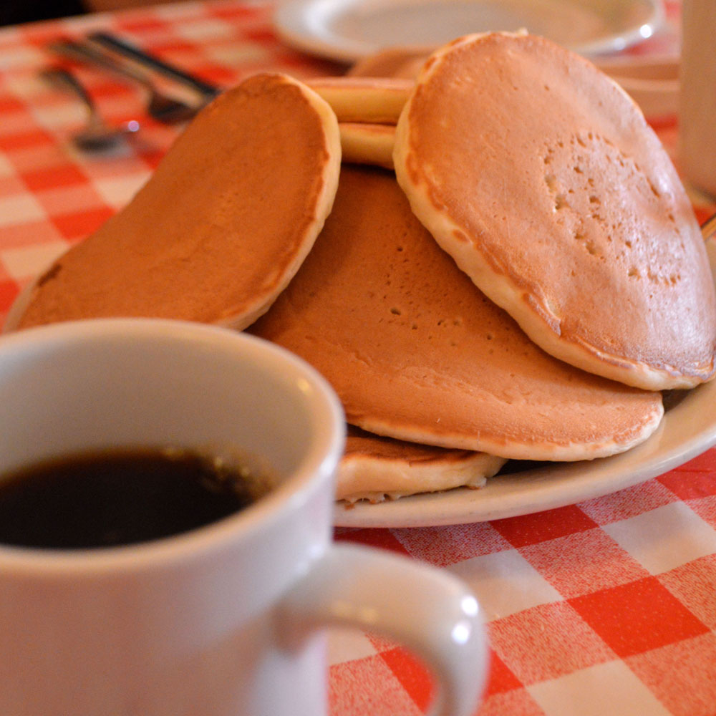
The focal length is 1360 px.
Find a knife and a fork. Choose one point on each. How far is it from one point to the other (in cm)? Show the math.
Knife: pixel (155, 63), depth ≈ 87.7 cm
Fork: pixel (108, 62), depth ≈ 90.4 cm
Gap across the image ≈ 3.6 cm
Depth gap = 90.4 - 87.7 = 2.7 cm
Straight-line distance = √(gap across the image² + depth gap²) = √(3.6² + 2.7²) = 4.5 cm
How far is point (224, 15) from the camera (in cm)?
102.9
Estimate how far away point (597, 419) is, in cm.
53.0
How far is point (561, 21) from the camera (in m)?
0.949
